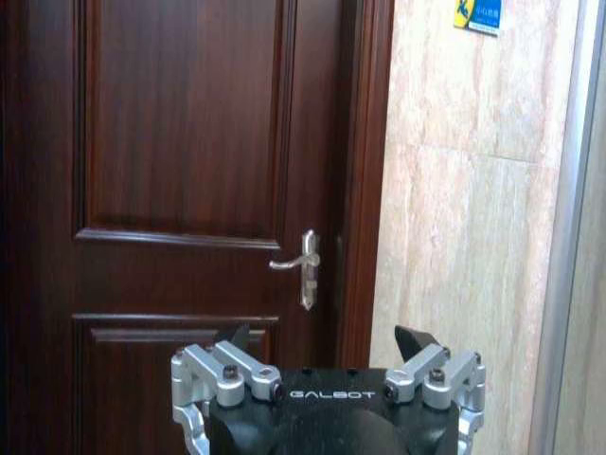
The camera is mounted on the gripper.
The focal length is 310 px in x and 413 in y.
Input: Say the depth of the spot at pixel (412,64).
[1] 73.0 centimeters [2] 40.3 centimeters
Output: [1]
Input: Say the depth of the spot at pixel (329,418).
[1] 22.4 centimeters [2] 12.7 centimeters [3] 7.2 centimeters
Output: [2]
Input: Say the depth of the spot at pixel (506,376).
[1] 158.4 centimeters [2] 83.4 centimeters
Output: [2]
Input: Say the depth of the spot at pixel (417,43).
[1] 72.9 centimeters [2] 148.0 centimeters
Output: [1]
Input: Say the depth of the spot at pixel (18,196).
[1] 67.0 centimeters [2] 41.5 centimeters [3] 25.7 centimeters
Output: [1]
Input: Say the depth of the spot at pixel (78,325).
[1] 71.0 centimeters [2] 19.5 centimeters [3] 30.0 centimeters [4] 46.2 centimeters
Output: [1]
